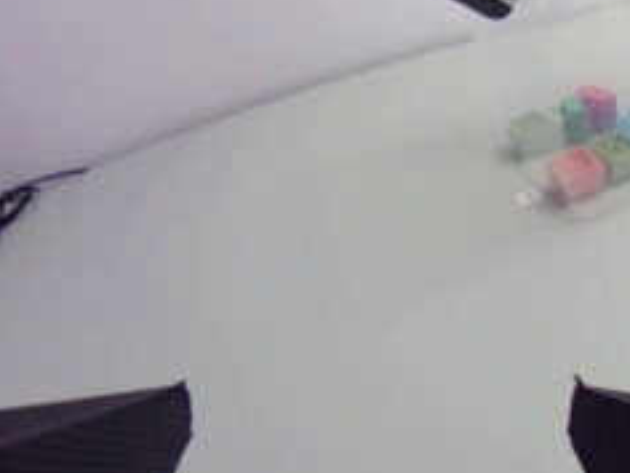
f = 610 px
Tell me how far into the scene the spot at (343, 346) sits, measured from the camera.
approx. 37.4 centimeters
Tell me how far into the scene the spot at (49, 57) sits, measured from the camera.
approx. 70.6 centimeters
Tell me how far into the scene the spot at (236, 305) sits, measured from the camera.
approx. 44.5 centimeters
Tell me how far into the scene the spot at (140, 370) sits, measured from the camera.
approx. 42.0 centimeters
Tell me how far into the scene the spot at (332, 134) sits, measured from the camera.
approx. 62.6 centimeters
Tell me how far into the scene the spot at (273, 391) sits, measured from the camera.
approx. 36.2 centimeters
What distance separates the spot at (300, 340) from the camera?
approx. 39.1 centimeters
